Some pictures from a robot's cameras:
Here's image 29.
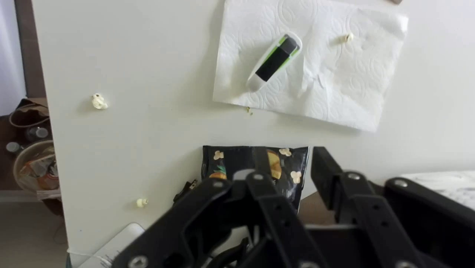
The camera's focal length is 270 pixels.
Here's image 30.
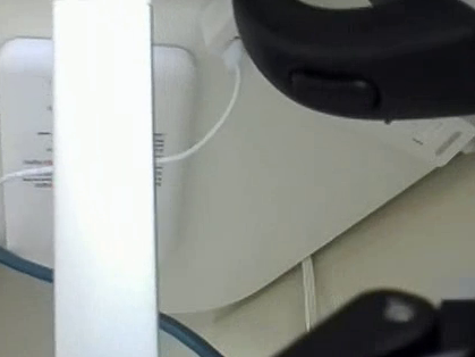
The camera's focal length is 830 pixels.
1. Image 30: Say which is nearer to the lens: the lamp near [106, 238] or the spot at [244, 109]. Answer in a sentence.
Measured from the camera, the closer of the lamp near [106, 238] and the spot at [244, 109] is the lamp near [106, 238].
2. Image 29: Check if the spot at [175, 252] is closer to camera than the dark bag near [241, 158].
yes
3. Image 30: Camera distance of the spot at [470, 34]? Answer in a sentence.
Looking through the camera, the spot at [470, 34] is about 276 millimeters away.
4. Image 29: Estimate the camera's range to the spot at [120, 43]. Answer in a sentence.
As far as I can tell, the spot at [120, 43] is 431 millimeters from the camera.
